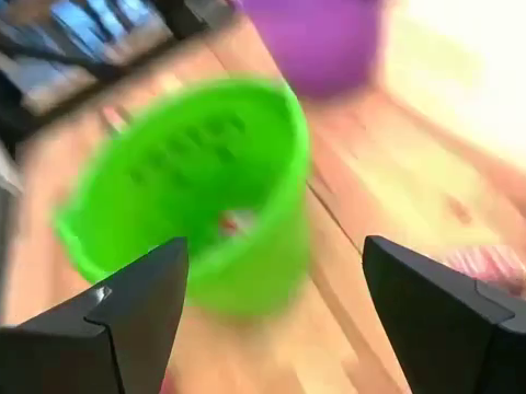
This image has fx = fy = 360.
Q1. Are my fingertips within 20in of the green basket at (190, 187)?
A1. Yes.

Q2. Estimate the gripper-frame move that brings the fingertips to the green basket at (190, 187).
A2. Left by 2.6in, down by 2.0in, forward by 8.0in.

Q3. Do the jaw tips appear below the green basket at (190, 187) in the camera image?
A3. Yes.

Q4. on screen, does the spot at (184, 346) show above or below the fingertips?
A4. Below.

